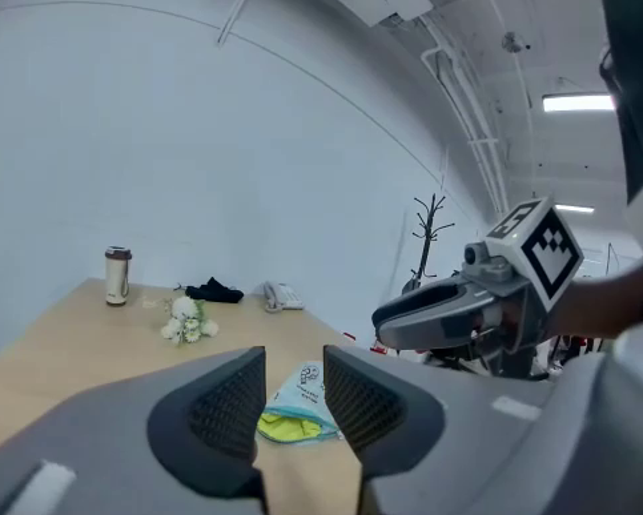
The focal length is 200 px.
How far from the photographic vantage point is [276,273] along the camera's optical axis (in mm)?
1082

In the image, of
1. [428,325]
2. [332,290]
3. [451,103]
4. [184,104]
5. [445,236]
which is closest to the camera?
[428,325]

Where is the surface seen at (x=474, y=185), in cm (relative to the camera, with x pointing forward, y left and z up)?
(341.0, -305.7, 138.7)

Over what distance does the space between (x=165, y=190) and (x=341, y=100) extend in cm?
124.9

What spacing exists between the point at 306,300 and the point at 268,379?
0.833 m

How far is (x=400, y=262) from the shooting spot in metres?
1.870

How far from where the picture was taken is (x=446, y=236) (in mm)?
2585

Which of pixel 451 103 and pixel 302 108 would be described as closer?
pixel 302 108

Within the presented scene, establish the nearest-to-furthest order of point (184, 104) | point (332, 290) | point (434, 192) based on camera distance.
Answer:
point (184, 104) < point (332, 290) < point (434, 192)

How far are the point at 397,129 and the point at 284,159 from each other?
126.8 centimetres

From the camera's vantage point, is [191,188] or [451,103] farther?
[451,103]

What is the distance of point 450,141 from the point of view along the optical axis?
2494 millimetres

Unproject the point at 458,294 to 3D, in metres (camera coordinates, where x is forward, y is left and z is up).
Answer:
(0.166, -0.125, -0.034)

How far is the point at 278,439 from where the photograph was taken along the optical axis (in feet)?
0.854

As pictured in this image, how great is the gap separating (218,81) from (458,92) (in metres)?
2.255

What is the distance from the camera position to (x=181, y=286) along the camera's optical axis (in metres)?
0.781

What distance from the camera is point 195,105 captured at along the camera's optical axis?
2.236 ft

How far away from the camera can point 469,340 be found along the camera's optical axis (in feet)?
0.464

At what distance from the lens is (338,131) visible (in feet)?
3.945

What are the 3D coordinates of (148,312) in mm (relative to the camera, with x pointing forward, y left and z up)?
(502, 553, -183)

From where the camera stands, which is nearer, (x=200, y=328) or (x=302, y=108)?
(x=200, y=328)

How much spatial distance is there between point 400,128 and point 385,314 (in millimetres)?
2040

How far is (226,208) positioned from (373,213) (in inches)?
42.37
